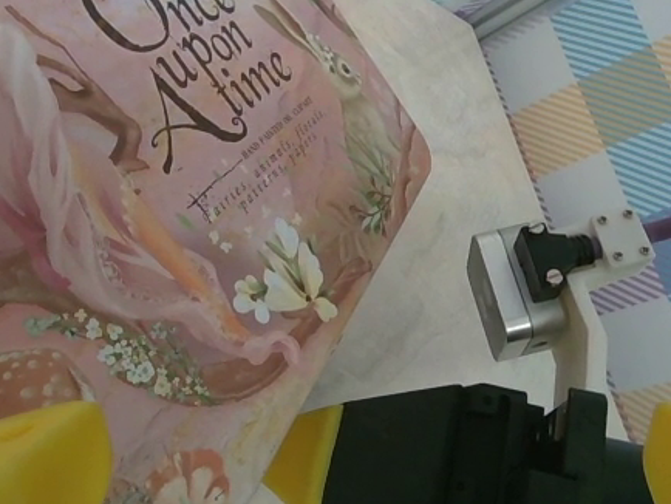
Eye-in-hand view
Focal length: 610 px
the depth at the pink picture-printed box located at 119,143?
139 millimetres.
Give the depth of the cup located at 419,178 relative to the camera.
I'd need a view that shows the cup, and this one doesn't.
